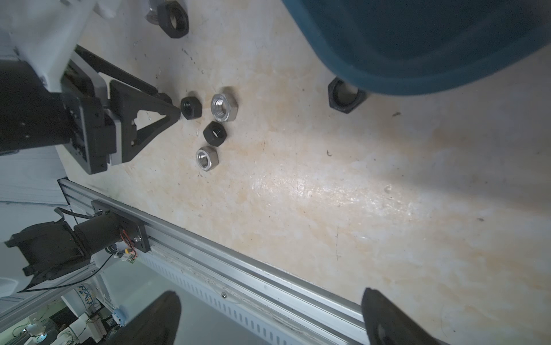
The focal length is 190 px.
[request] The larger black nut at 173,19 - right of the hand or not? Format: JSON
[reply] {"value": false}
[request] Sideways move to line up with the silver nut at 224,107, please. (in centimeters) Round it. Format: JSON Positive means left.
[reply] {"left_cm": 5}
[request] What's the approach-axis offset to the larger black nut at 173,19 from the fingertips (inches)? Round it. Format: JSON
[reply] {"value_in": 6}
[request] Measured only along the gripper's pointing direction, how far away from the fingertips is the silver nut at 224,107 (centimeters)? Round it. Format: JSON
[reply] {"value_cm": 14}
